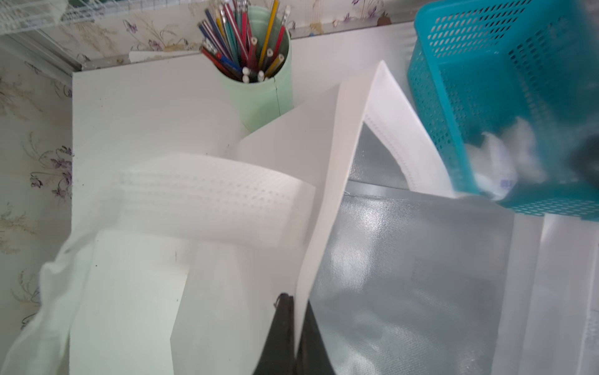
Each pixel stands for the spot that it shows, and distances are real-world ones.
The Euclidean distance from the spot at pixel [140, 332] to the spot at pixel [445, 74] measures 719mm.
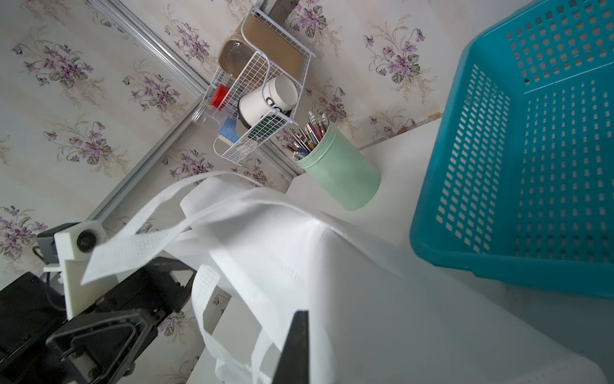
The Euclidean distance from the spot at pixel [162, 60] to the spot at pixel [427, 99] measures 752mm.
